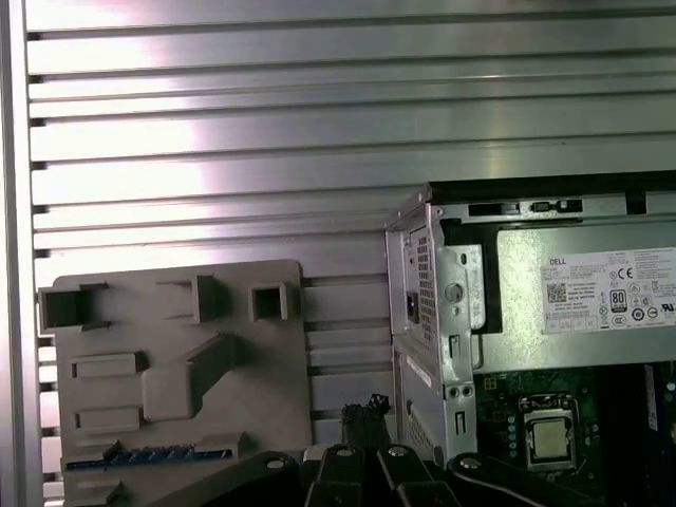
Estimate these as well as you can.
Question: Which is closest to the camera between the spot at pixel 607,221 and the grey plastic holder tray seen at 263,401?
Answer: The spot at pixel 607,221 is closer.

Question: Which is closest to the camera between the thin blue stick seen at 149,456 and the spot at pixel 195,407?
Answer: The spot at pixel 195,407 is closer.

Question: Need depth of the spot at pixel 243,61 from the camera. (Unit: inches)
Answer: Looks like 15.0 inches.

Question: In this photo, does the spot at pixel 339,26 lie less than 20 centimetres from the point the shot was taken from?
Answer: No

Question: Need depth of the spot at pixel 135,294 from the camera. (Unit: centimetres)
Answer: Around 36.5 centimetres.

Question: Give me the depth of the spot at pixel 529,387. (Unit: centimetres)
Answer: That's 36.4 centimetres.

